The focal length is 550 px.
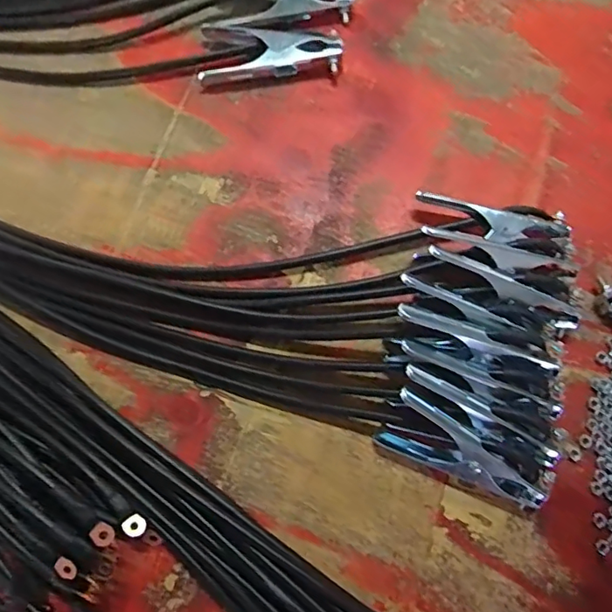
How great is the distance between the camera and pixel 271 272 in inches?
19.69

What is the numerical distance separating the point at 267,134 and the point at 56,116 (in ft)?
0.681

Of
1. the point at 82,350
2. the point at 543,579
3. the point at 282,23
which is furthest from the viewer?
the point at 282,23

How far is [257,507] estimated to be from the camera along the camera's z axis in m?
0.432

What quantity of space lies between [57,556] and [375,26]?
0.556m

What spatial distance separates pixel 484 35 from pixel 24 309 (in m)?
0.510

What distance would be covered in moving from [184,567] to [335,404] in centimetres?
17.7

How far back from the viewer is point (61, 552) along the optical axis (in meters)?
0.398

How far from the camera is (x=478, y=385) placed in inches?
16.94

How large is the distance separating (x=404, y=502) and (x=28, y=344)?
0.346 metres

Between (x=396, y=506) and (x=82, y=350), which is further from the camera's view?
(x=82, y=350)

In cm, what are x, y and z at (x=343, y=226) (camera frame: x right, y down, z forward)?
(3.5, -7.2, 50.8)

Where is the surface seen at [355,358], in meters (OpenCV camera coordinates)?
(0.043, 0.045, 0.464)

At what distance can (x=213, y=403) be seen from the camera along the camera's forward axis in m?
0.466

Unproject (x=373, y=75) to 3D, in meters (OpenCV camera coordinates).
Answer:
(0.068, -0.225, 0.558)

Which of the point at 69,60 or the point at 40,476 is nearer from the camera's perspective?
the point at 40,476

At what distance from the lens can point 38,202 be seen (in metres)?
0.535

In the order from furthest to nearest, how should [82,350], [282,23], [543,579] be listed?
1. [282,23]
2. [82,350]
3. [543,579]

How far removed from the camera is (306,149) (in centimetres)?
53.7

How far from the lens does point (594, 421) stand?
0.439 m

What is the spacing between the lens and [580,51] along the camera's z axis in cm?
55.3

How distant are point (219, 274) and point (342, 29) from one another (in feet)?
0.934

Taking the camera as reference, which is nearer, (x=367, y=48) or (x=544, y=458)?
(x=544, y=458)
